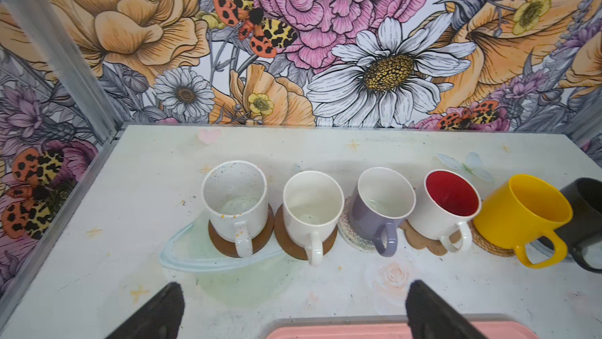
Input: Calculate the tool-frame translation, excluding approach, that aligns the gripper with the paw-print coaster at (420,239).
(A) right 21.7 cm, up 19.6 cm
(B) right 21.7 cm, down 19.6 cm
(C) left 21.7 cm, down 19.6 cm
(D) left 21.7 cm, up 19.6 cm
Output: (B) right 21.7 cm, down 19.6 cm
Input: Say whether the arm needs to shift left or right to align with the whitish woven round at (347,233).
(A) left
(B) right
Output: (B) right
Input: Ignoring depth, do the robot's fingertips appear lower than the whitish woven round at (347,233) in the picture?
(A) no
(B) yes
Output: (B) yes
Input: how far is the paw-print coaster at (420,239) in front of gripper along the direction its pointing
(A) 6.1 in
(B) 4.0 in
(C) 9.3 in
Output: (C) 9.3 in
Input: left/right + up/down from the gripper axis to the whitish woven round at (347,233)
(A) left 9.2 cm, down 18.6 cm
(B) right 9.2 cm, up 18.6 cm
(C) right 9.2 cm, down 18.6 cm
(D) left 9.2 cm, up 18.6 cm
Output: (C) right 9.2 cm, down 18.6 cm
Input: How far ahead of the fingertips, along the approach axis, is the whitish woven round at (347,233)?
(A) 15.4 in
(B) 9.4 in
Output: (B) 9.4 in
